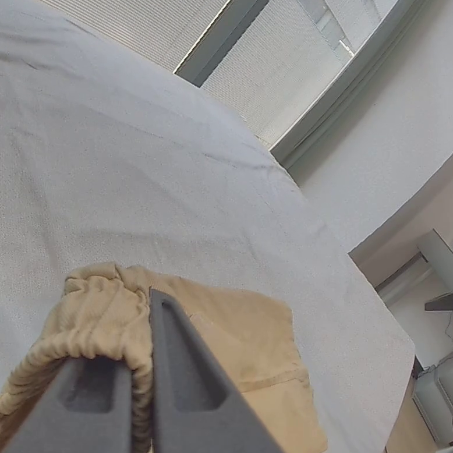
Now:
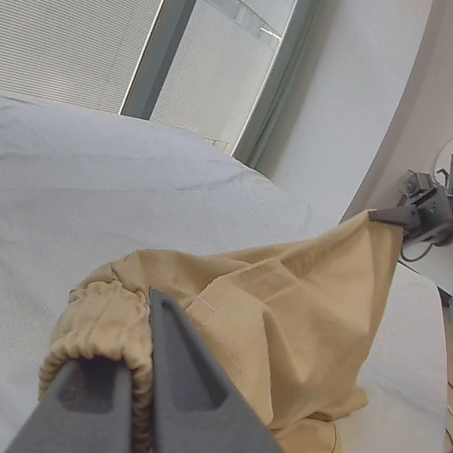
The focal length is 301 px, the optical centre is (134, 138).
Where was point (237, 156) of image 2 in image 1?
[274, 152]
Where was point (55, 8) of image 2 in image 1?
out of view
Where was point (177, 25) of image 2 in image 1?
[255, 4]
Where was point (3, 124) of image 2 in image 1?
[60, 42]
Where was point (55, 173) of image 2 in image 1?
[93, 97]
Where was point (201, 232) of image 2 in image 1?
[212, 198]
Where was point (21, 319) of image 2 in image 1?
[18, 201]
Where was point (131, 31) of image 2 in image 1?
out of view
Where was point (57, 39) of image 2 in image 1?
out of view
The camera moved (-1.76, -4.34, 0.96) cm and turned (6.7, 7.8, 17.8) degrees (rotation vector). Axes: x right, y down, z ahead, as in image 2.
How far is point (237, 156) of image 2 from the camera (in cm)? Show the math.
Same point in image 1: (274, 152)
Lens distortion: too large to triangulate
Depth ≈ 207.7 cm
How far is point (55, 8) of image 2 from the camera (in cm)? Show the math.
Same point in image 1: out of view, so can't triangulate
Depth ≈ 121.5 cm
